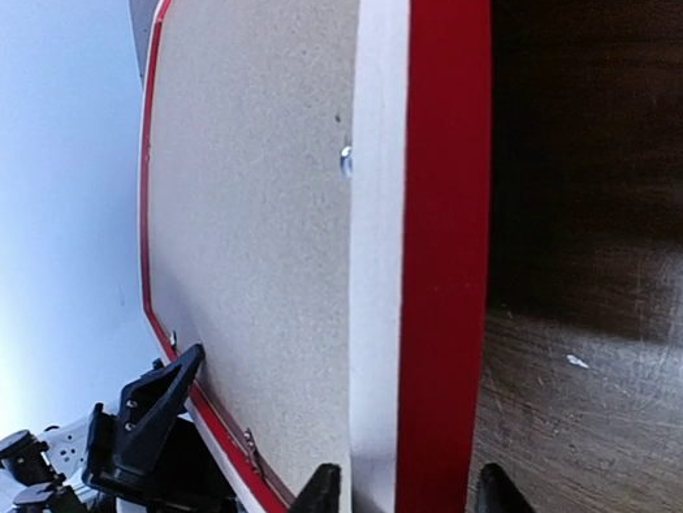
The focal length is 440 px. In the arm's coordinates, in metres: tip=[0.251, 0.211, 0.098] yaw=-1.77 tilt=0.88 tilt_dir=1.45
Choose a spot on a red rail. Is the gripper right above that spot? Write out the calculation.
Red rail: pixel (441, 202)
Spot straight below the gripper: (409, 487)
Error right in the picture ≈ -0.006 m (measured parallel to the ground, though from here the point appears right of the landing spot)
Error up in the picture ≈ 0.063 m
Picture right, in the arm's axes = (cos(yaw), sin(yaw)) = (cos(-1.77), sin(-1.77)) = (-0.198, -0.980)
Picture up, in the arm's axes = (-sin(yaw), cos(yaw)) = (0.980, -0.198)
Move = error right × picture right + error up × picture up = -0.006 × (-0.198, -0.980) + 0.063 × (0.980, -0.198) = (0.063, -0.007) m
Target = tip + move = (0.251, 0.211) + (0.063, -0.007) = (0.314, 0.204) m
Length of the move = √(0.063² + (-0.007)²) = 0.063 m
Lined up (within 0.02 m)? 0.063 ≥ 0.02, so no
